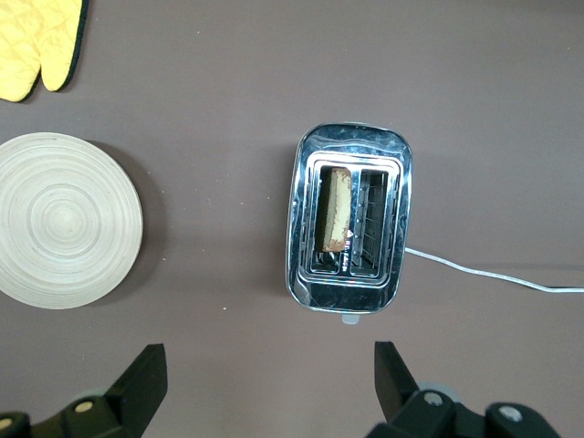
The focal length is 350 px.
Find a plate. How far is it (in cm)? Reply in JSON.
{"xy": [71, 225], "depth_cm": 62.6}
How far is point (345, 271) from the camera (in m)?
0.460
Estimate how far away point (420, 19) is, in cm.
60.7
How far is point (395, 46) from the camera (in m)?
0.610
